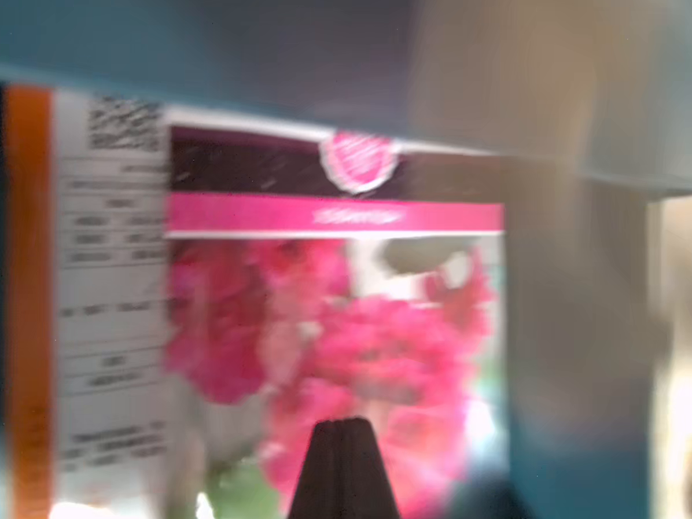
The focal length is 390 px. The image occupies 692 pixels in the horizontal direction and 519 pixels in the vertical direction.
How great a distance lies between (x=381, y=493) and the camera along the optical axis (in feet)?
0.241

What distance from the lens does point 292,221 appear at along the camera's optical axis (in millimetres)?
124

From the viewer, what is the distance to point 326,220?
12.6 centimetres

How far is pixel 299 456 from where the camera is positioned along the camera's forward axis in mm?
144

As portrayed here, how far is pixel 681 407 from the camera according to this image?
33.5cm

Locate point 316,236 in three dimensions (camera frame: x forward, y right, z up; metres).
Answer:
(0.126, -0.010, 0.007)

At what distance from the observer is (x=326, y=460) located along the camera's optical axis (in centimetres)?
8.1

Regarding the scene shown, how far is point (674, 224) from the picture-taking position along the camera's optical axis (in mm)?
328

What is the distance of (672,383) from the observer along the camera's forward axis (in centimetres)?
32.9

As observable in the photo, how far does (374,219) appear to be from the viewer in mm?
132
